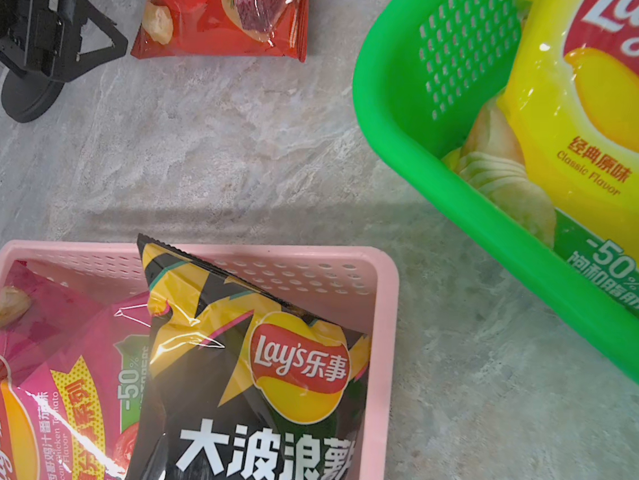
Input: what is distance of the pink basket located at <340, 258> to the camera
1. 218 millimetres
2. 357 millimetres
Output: 1
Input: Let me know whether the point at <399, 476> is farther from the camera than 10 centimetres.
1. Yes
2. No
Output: 1
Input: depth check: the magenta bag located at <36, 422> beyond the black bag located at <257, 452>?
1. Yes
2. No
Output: 1
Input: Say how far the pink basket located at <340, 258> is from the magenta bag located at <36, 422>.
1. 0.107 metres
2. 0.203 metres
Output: 2
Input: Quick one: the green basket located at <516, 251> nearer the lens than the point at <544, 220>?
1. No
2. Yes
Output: 2
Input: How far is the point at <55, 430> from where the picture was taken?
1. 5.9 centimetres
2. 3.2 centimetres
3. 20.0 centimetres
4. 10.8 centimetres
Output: 3
